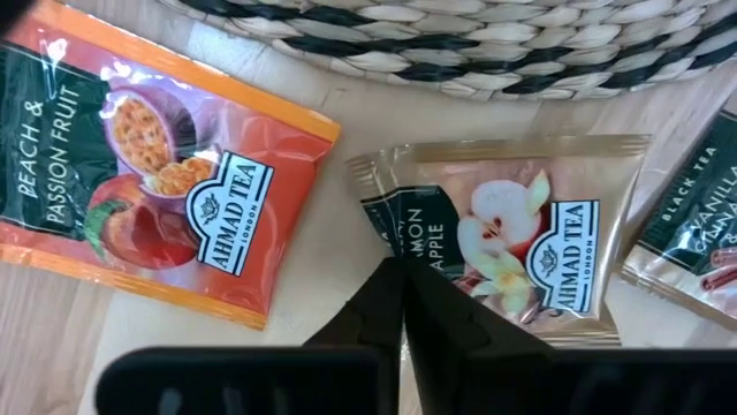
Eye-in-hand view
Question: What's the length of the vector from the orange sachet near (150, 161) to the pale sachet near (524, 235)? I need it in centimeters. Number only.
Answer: 9.4

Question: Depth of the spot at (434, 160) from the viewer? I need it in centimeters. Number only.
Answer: 9.3

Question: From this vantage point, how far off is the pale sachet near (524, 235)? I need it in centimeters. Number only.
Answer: 9.9

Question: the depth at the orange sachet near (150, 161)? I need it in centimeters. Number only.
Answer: 8.5

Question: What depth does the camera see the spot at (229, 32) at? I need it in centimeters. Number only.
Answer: 8.0

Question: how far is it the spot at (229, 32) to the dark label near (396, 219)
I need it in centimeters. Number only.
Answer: 5.8

